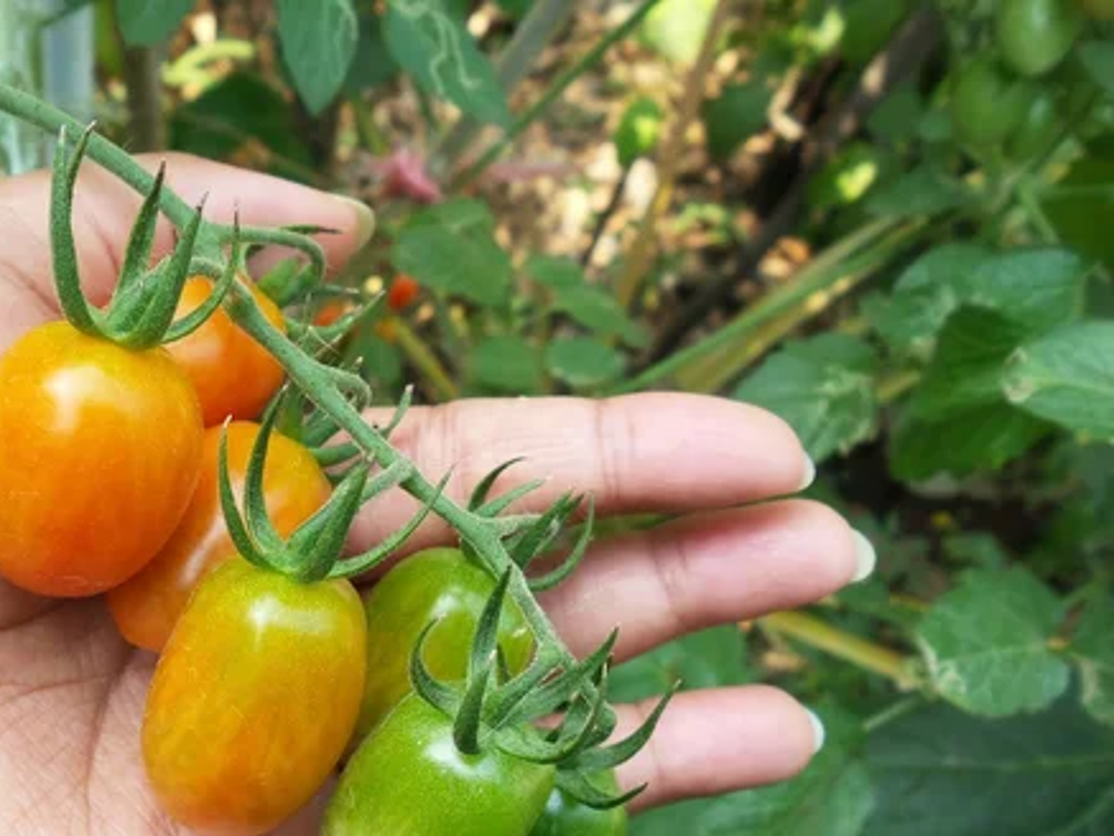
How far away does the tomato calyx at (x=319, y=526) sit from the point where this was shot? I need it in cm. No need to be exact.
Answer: Around 26 cm.
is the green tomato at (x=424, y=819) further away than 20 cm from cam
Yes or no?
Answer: yes
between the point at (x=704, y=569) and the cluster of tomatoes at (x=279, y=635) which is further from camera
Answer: That's the point at (x=704, y=569).
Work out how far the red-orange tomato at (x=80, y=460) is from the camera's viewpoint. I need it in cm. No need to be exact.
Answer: Roughly 27 cm.
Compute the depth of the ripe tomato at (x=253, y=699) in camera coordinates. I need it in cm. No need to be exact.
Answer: About 27 cm.
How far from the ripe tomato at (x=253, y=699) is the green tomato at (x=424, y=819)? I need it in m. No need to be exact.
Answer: Looks like 0.03 m.
